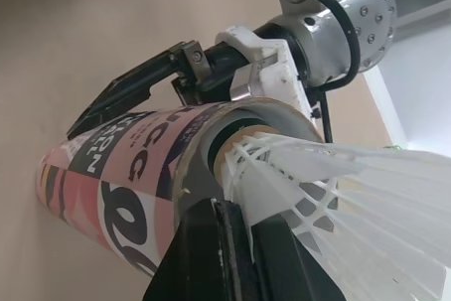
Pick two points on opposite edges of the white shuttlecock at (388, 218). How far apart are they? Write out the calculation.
True size ~ 5.3 cm
Edge pixels: (283, 136), (450, 267)
Size in the image = sqrt((450 - 283)**2 + (267 - 136)**2) = 212 px
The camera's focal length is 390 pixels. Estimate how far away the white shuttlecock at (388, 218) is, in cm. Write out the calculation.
Distance from the camera = focal length * true size / size in the image = 390 * 5.3 / 212 = 9.8 cm
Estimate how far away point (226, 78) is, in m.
0.212
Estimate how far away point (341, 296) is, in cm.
6.6
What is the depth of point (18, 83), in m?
0.239
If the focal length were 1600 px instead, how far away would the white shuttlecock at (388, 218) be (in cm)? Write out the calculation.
Distance from the camera = focal length * true size / size in the image = 1600 * 5.3 / 212 = 40.0 cm
